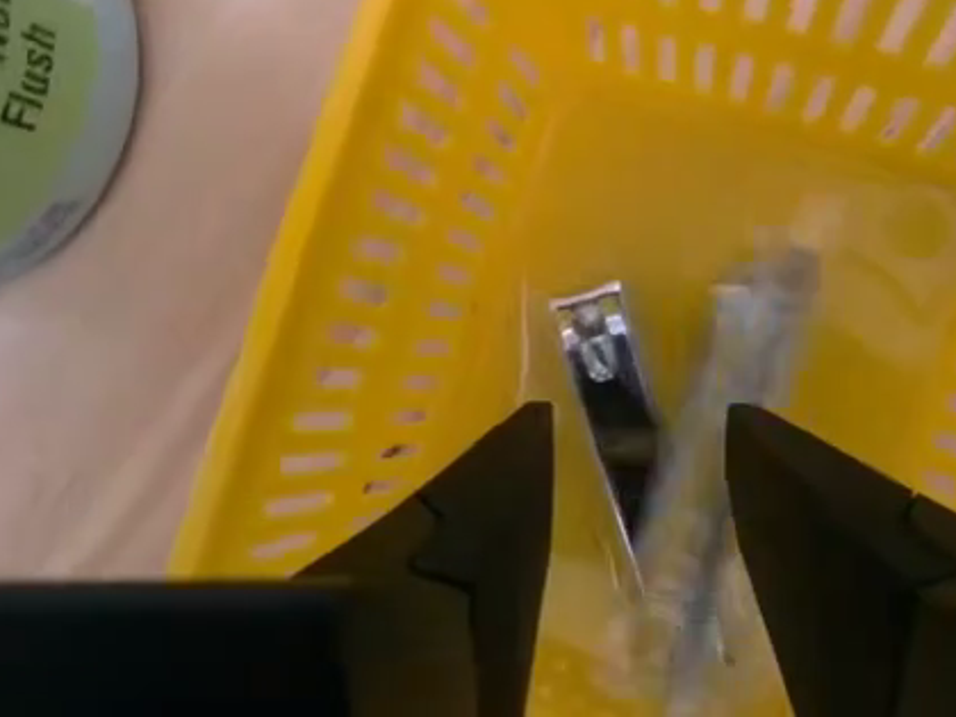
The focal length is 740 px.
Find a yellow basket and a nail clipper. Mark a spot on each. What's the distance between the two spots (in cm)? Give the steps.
Yellow basket: pixel (870, 240), depth: about 13.9 cm
Nail clipper: pixel (606, 363), depth: about 13.4 cm
Gap in the image plane: about 5.5 cm
Depth gap = 13.9 - 13.4 = 0.5 cm
Straight-line distance = sqrt(gap in the image plane^2 + depth gap^2) = sqrt(5.5^2 + 0.5^2) = 5.5 cm
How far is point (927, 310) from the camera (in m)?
0.137
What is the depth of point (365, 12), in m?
0.100
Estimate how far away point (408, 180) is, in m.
0.116
